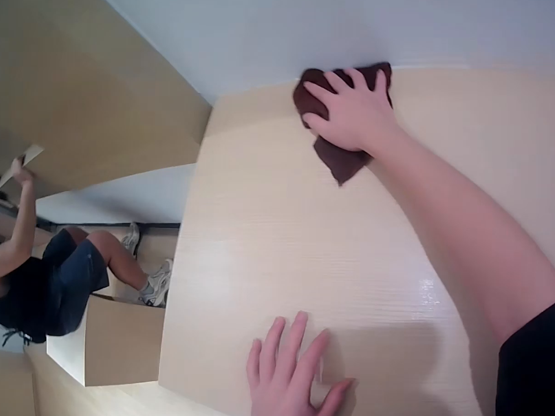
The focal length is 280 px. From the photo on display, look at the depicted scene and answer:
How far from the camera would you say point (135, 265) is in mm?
1167

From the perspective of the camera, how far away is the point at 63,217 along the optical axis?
1.789 m

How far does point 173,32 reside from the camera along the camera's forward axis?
360 millimetres

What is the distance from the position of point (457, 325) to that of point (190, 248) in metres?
0.339

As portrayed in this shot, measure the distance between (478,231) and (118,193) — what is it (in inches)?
61.83

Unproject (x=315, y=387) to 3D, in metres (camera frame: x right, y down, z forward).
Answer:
(0.039, 0.187, 0.249)

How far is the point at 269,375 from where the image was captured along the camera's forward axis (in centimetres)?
24.7

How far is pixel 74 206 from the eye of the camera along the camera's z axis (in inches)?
64.48

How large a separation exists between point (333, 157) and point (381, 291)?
0.167m

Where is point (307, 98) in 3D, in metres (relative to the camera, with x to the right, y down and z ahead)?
(0.041, -0.152, 0.369)

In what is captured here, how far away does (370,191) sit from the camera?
12.09 inches

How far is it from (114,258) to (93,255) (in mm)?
113

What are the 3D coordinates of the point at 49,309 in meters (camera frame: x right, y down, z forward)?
(-0.829, 0.350, 0.713)

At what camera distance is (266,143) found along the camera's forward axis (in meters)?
0.384

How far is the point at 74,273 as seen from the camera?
0.810 metres

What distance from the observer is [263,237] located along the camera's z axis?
1.105ft
